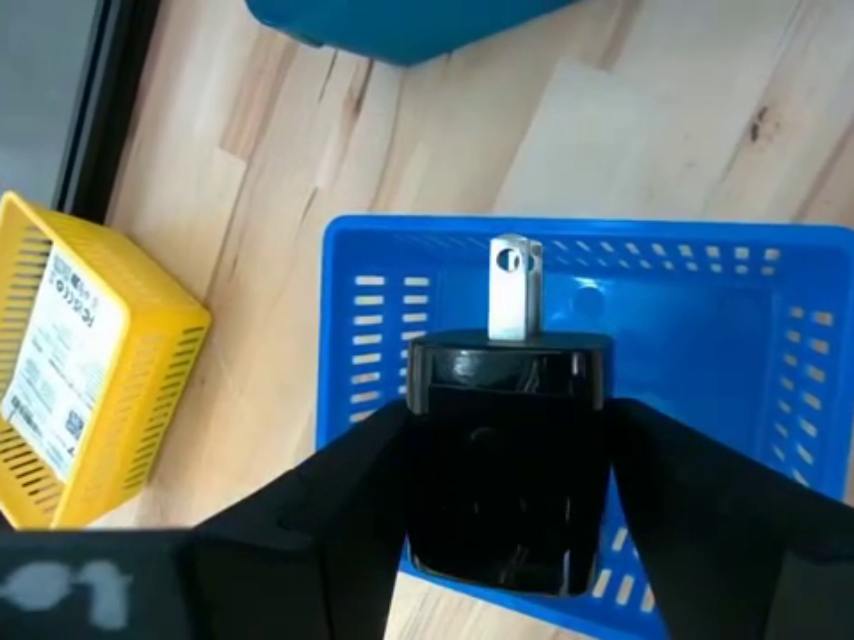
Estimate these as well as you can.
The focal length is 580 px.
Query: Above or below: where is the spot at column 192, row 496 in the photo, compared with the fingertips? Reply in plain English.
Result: The spot at column 192, row 496 appears below the fingertips in the photo.
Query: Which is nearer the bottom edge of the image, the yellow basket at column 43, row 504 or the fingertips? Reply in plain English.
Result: The yellow basket at column 43, row 504 is nearer the bottom of the image than the fingertips.
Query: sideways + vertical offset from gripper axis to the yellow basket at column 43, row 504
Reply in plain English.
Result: You'd go 23.5 cm left and 13.7 cm down.
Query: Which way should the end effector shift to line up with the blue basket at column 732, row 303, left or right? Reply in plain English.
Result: Looks like right.
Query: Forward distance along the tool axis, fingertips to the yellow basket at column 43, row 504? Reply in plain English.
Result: Close to 15.5 cm.
